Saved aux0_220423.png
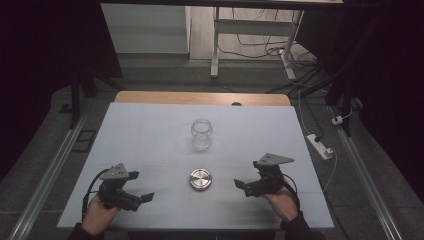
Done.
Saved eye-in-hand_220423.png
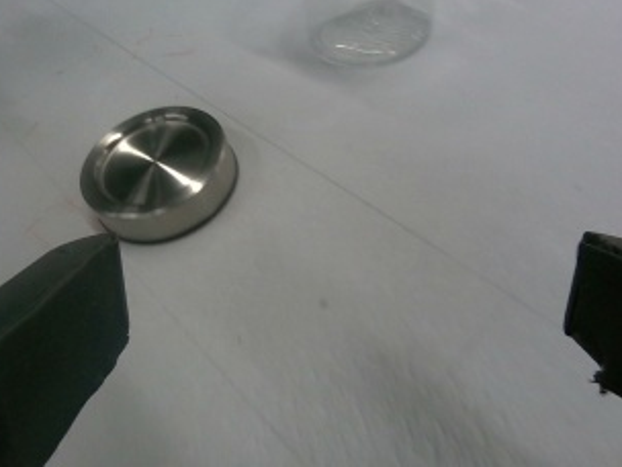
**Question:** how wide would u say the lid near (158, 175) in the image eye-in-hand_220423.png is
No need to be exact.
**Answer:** about 3 in

